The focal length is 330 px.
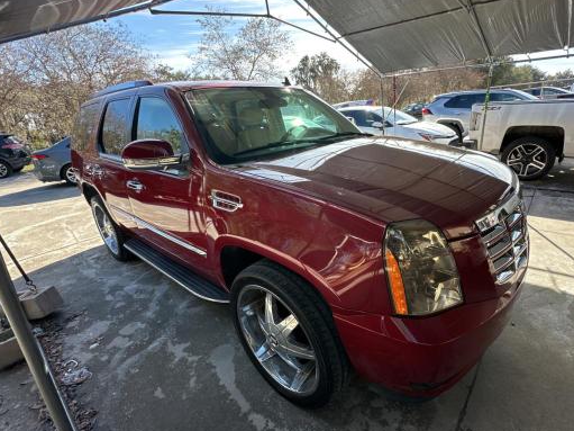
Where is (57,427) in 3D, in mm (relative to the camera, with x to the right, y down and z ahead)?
(-1013, 943, 1573)

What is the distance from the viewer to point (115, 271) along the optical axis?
13.5 ft

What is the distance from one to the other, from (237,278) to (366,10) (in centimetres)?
572

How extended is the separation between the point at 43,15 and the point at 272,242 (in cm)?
319

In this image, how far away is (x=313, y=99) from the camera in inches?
126

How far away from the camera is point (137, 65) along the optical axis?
21.1 m

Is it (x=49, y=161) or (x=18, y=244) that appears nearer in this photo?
(x=18, y=244)

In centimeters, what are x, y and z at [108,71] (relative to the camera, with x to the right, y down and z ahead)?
(-1023, -831, 2029)

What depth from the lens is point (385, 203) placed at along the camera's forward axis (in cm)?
146

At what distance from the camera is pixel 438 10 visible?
5.56 meters

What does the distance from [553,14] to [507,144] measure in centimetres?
222

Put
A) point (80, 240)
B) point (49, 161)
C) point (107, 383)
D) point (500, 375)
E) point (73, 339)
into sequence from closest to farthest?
point (500, 375) < point (107, 383) < point (73, 339) < point (80, 240) < point (49, 161)

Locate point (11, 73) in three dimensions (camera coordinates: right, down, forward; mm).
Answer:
(-14068, -7285, 18500)

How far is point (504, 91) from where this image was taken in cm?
1088

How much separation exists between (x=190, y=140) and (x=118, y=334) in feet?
5.89

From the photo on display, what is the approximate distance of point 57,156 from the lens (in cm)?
991

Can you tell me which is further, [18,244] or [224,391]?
[18,244]

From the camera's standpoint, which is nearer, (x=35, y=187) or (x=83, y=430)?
(x=83, y=430)

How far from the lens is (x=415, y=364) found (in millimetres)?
1364

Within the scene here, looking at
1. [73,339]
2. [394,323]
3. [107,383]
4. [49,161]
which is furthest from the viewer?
[49,161]

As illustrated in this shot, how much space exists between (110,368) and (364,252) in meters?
2.19

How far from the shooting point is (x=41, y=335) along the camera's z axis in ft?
9.98

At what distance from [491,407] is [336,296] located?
1239 mm
